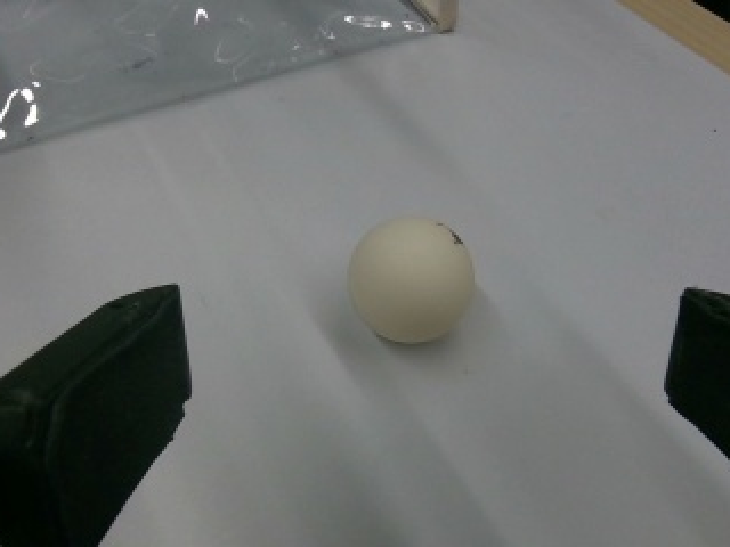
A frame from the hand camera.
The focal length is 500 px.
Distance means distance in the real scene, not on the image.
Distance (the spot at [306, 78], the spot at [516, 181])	11.4 centimetres
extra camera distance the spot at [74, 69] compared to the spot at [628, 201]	3.1 centimetres
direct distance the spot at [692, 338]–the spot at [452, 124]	16.9 centimetres
